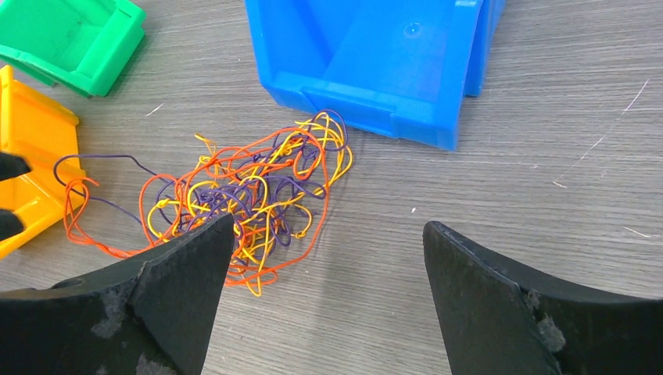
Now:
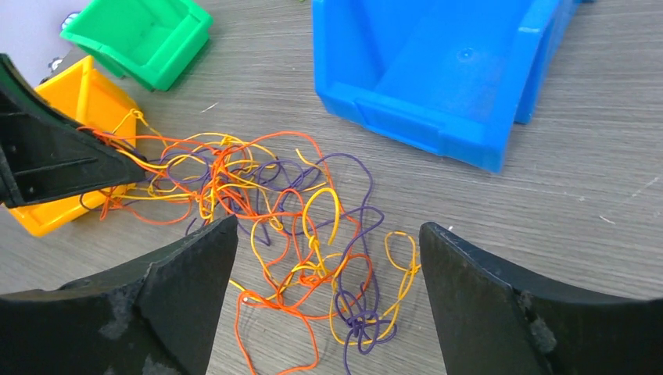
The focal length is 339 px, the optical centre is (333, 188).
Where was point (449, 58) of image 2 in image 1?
[397, 35]
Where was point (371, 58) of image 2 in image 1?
[316, 43]
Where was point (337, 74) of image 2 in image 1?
[281, 64]
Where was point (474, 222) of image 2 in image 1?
[436, 201]
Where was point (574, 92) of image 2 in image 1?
[520, 60]
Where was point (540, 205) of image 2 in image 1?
[497, 177]
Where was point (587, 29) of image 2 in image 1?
out of view
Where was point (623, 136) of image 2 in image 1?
[568, 100]
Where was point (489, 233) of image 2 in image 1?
[451, 211]
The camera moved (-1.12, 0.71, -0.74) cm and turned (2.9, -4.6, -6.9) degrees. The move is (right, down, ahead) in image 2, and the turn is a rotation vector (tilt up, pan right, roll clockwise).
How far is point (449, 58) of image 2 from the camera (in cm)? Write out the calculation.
Match in image 1: (397, 35)
Lens distortion: small
With the camera's turn undone = (397, 35) rotated by (-2.9, 4.6, 6.9) degrees = (441, 63)
Disparity in x = 441 − 449 = -8 px, too small to triangulate
Depth ≈ 31.2 cm
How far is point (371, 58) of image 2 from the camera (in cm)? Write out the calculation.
Match in image 1: (316, 43)
Lens distortion: small
With the camera's turn undone = (316, 43) rotated by (-2.9, 4.6, 6.9) degrees = (359, 63)
Disparity in x = 359 − 371 = -12 px
Pixels from centre = 359 − 333 = 26 px
Depth = (focal length × move right − pixels from centre × move ahead) / disparity = (339 × (-1.12) − 26 × (-0.74)) / (-12) = (-379.68 − (-19.24)) / (-12) = -360.44 / (-12) = 30.0 cm
